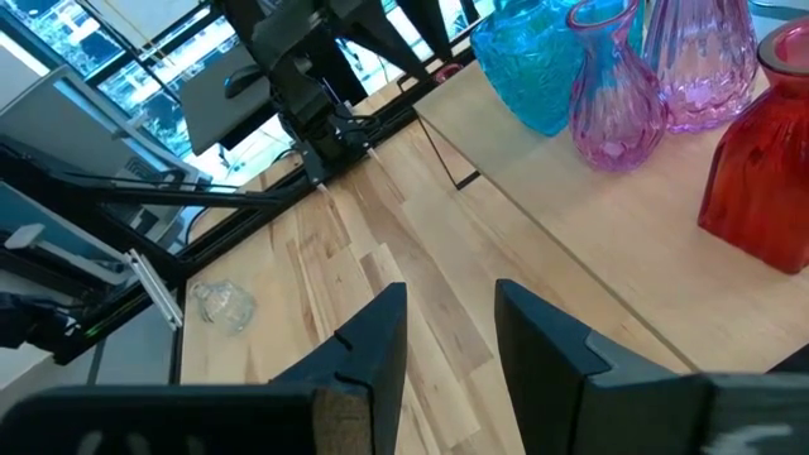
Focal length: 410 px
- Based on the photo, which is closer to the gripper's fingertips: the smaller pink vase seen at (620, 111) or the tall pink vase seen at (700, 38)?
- The smaller pink vase.
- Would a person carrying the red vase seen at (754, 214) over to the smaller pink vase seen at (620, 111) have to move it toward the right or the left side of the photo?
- Left.
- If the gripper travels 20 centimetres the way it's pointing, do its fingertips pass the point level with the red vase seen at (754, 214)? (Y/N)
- Y.
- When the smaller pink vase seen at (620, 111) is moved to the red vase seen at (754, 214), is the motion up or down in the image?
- Down.
